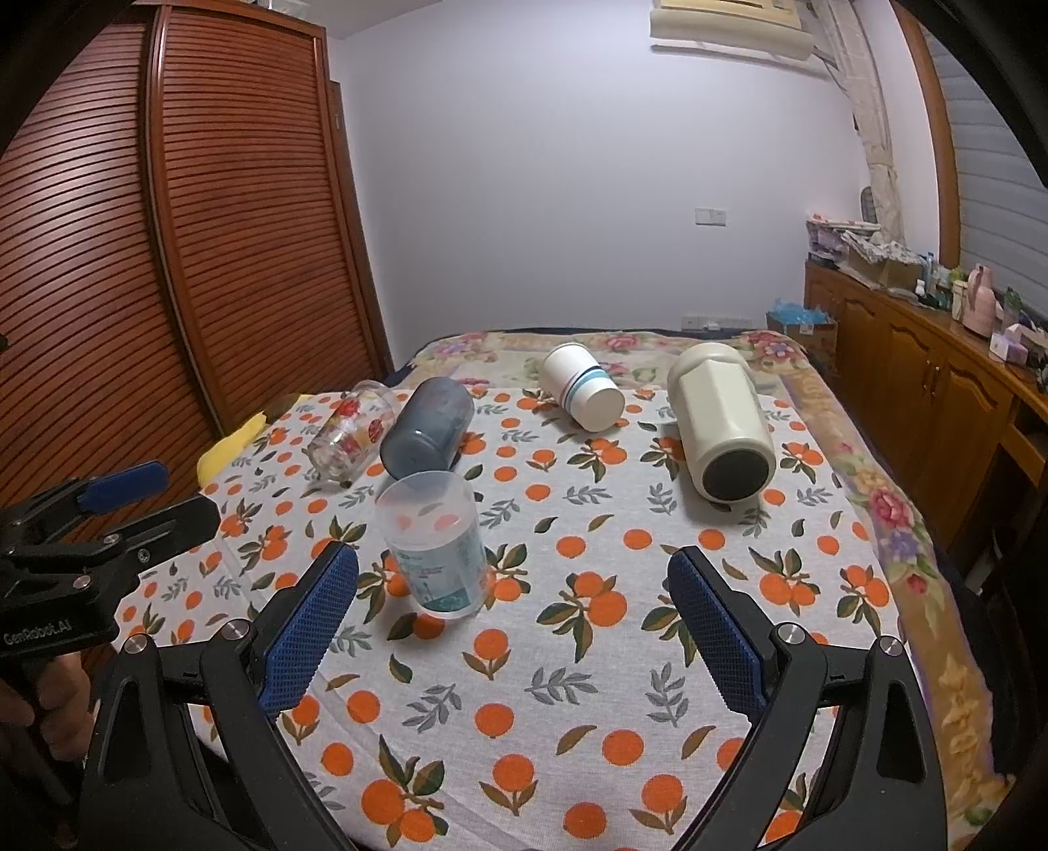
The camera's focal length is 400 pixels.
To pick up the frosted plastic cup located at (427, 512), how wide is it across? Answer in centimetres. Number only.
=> 5.0
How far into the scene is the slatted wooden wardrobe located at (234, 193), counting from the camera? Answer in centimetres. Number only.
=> 70.2
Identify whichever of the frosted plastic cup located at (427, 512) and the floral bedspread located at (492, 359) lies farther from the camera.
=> floral bedspread
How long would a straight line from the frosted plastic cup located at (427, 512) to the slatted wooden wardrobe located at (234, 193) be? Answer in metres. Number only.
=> 1.047
